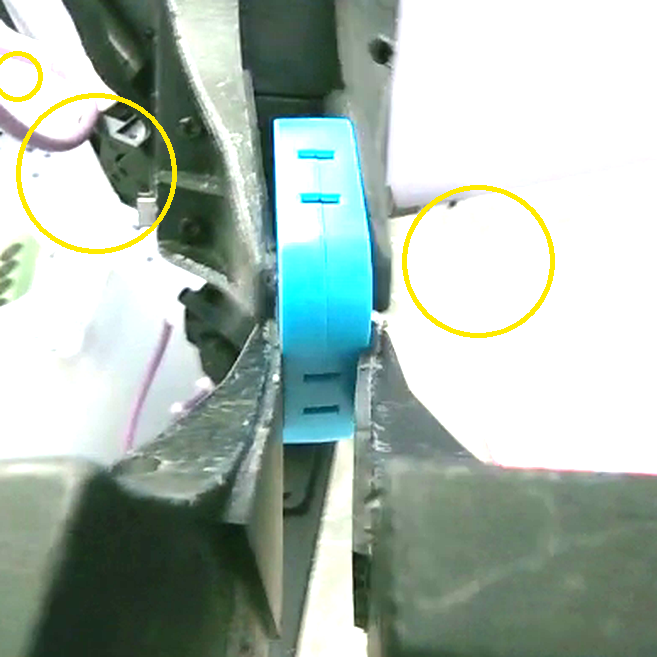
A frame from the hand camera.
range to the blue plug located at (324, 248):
119 mm
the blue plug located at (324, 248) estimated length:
68 mm
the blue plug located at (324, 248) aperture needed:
17 mm
